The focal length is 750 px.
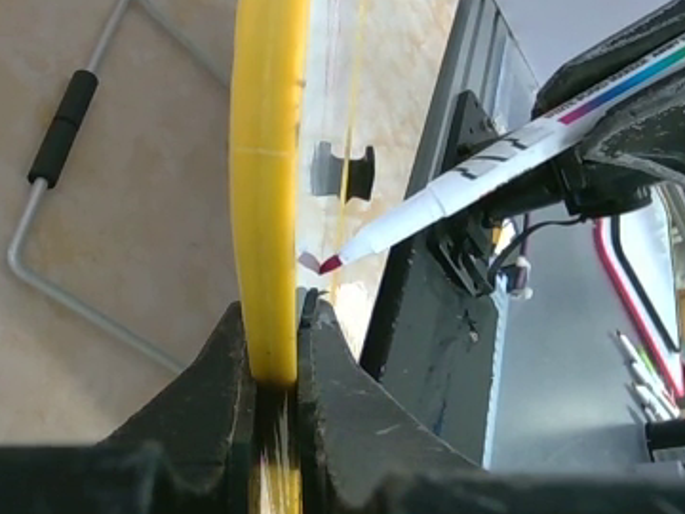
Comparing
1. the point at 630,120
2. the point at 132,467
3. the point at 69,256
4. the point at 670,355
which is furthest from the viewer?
the point at 670,355

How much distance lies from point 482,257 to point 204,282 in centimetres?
29.3

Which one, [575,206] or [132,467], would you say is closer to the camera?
[132,467]

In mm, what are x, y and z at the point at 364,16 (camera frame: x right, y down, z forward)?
(15, -172, 527)

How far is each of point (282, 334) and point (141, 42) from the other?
0.26 metres

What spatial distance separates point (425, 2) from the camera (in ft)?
2.12

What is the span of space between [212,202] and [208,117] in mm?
44

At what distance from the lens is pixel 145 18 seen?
326mm

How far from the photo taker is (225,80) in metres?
0.37

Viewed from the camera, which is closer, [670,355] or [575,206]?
[575,206]

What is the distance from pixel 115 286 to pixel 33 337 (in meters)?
0.04

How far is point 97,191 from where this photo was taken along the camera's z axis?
27.9cm

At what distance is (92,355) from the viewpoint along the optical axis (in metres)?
0.26

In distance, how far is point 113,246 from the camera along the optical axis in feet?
0.91

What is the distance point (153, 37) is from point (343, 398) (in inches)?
10.86

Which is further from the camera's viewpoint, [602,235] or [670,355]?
[670,355]

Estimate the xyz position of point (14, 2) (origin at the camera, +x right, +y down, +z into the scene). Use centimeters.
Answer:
(-12.3, -9.6, 26.5)

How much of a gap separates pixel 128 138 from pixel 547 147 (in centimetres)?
17.9

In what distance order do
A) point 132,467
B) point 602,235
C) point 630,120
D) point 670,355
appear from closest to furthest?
point 132,467 < point 630,120 < point 602,235 < point 670,355

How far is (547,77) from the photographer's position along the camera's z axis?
0.86m

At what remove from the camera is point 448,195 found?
0.19 m

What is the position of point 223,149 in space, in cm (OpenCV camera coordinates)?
(-5.7, -5.2, 35.2)

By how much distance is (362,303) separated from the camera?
1.408 feet
